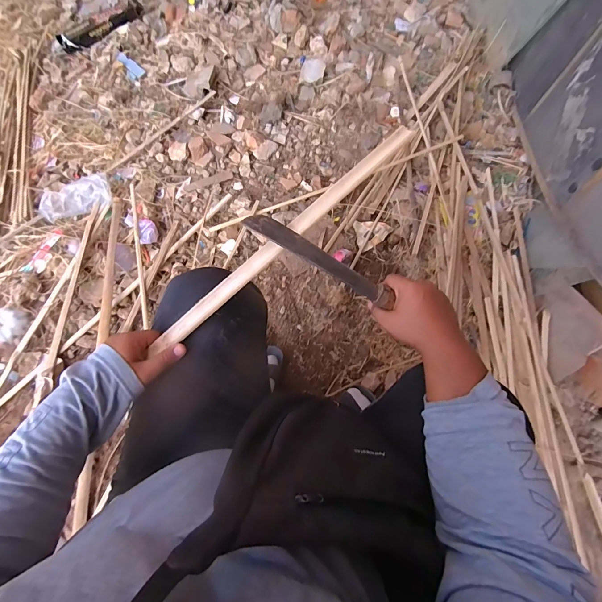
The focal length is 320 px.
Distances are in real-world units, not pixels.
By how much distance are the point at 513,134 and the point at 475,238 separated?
426 mm

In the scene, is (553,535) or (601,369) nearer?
(553,535)

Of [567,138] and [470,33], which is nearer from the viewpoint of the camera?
[567,138]

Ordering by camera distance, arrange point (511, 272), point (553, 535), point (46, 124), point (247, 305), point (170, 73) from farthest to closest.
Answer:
point (170, 73)
point (46, 124)
point (511, 272)
point (247, 305)
point (553, 535)

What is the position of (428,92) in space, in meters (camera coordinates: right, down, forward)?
(0.450, -0.740, 1.140)

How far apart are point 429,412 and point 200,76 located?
1.379 metres

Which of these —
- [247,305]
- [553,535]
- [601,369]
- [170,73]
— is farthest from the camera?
[170,73]

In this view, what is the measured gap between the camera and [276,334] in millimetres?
863

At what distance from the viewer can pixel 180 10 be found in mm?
1392

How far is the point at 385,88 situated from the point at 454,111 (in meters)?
0.295

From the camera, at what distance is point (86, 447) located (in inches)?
14.81

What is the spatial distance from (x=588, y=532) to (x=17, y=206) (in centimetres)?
167.6

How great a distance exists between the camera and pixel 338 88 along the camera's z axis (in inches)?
46.37

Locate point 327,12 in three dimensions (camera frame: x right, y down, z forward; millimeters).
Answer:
(112, -1246, 1364)

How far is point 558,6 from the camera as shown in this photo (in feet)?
3.256

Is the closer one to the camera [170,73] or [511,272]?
[511,272]

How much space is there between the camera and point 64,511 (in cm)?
35.5

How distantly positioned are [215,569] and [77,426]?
0.754ft

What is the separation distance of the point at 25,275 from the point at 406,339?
40.52 inches

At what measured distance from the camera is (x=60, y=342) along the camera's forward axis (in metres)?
0.808

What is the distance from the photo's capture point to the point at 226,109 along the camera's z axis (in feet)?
3.744

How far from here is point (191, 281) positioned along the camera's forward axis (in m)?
0.475

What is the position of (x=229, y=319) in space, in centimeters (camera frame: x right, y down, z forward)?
(-10.4, 2.6, 46.0)
